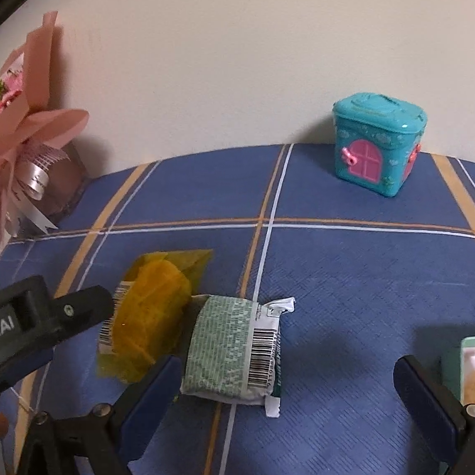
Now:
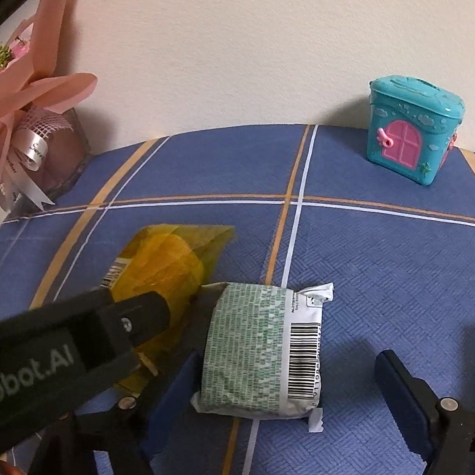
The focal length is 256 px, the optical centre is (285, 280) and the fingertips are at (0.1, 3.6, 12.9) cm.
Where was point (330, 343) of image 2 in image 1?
[291, 344]
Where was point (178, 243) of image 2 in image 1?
[170, 266]
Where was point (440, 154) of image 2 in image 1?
[401, 168]
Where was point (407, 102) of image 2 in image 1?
[365, 123]
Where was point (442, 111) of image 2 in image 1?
[398, 128]
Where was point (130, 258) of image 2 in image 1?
[133, 280]
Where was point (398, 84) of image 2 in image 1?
[357, 105]
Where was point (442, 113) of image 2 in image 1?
[397, 130]
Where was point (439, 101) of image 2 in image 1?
[394, 119]
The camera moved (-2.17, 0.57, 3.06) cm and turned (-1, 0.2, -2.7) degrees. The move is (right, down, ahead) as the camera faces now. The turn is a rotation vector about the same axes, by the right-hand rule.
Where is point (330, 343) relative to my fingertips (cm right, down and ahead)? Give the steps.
In image 1: (291, 344)
Lens distortion: small
Corrected for the turn = (291, 344) rotated by (1, -0.2, 2.7) degrees = (287, 339)
Shift in x = 287 - 330 = -43 px
Pixels from centre = 287 - 285 = 2 px
Depth = (focal length * move right - pixels from centre * move ahead) / shift = (256 * (-2.17) - 2 * 3.06) / (-43) = (-555.52 - 6.12) / (-43) = -561.64 / (-43) = 13.1 cm
Right of the camera ~ 2.4 cm
Down from the camera ~ 3.4 cm
From the fingertips = (right, down, depth) - fingertips = (2.4, 3.4, 13.1) - (0.1, 3.6, 12.9) = (2.3, -0.2, 0.2) cm
Would the fingertips close on that exact spot? maybe
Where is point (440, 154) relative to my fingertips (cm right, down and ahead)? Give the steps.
In image 1: (401, 168)
Lens distortion: too large to triangulate
Depth ~ 16.7 cm
Right of the camera ~ 13.1 cm
Down from the camera ~ -10.6 cm
From the fingertips = (right, down, depth) - fingertips = (13.1, -10.6, 16.7) - (0.1, 3.6, 12.9) = (13.0, -14.2, 3.8) cm
Would the fingertips close on that exact spot? no
